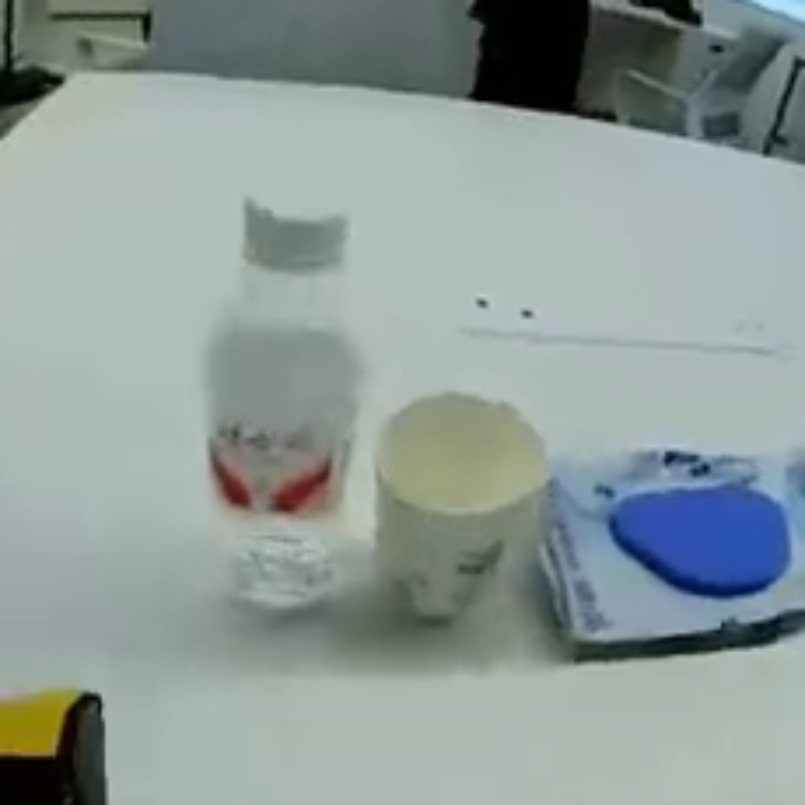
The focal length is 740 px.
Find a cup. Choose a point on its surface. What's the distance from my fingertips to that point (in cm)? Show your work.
Where the fingertips would meet: pixel (502, 660), depth ≈ 12.4 cm
Cup: pixel (463, 470), depth ≈ 28.3 cm
Ahead = object depth - fingertip depth = 28.3 - 12.4 = 15.9 cm
Right of the fingertips ≈ -1.8 cm
Down from the fingertips ≈ -1.4 cm
Total distance = √(ahead² + right² + down²) = √(15.9² + (-1.8)² + (-1.4)²) = 16.1 cm
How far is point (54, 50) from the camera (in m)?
3.559
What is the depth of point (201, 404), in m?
0.387
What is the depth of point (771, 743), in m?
0.289
